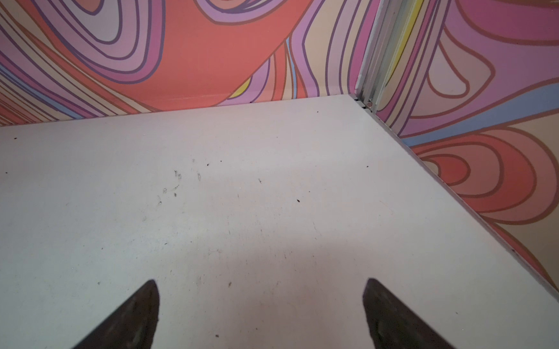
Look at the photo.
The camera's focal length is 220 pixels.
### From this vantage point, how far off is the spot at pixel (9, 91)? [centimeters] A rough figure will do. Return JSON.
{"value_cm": 30}

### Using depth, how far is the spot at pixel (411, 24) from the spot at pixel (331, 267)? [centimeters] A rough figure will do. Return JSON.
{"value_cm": 37}

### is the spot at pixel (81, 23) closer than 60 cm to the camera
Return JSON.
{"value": true}

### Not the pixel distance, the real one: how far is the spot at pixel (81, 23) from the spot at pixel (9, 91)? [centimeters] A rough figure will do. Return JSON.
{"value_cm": 17}

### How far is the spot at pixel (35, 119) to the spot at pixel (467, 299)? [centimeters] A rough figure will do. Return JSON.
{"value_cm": 62}

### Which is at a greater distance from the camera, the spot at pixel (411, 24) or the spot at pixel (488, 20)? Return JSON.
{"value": "spot at pixel (411, 24)"}

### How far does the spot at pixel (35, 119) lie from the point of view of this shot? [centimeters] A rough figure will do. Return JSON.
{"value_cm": 34}

